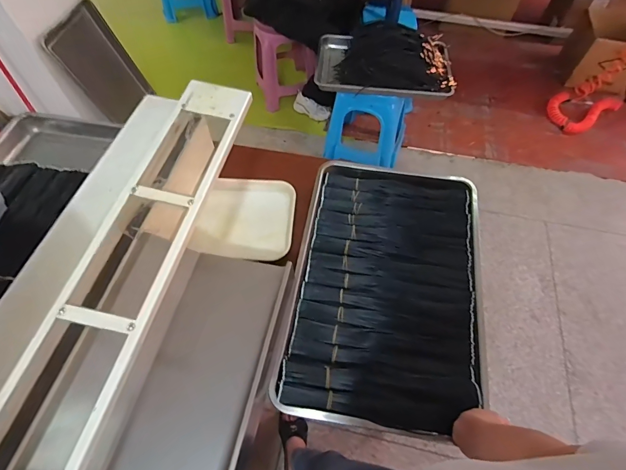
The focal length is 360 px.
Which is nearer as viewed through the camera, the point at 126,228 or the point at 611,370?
the point at 126,228

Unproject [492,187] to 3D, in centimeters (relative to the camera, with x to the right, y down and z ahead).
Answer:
(95.6, -25.0, 187.3)

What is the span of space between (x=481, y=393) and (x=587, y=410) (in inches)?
42.21

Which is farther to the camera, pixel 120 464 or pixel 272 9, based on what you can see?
pixel 272 9

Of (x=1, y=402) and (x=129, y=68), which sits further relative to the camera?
(x=129, y=68)

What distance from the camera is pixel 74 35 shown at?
1.74m

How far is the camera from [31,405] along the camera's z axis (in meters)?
0.51

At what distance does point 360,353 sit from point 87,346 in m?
0.47

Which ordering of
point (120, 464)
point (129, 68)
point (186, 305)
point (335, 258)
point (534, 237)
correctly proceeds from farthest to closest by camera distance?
point (129, 68) → point (534, 237) → point (335, 258) → point (186, 305) → point (120, 464)

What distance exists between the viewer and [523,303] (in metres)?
1.54

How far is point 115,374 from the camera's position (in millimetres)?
486

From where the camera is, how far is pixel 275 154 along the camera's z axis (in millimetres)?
986

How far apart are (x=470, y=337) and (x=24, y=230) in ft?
3.24

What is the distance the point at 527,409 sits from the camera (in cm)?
131.9

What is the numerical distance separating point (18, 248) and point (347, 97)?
4.322ft

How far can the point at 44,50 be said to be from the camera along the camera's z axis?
1.62m

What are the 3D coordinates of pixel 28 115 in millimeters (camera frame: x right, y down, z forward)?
(-802, -338, 1031)

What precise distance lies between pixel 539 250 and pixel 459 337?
50.77 inches

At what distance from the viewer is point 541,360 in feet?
4.65

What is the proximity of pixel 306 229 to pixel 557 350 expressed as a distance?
1.30 metres

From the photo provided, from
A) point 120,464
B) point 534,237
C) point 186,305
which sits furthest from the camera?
point 534,237

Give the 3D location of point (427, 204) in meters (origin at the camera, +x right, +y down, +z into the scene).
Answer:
(0.284, -0.076, 0.875)

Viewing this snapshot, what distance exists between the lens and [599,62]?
211.1 cm
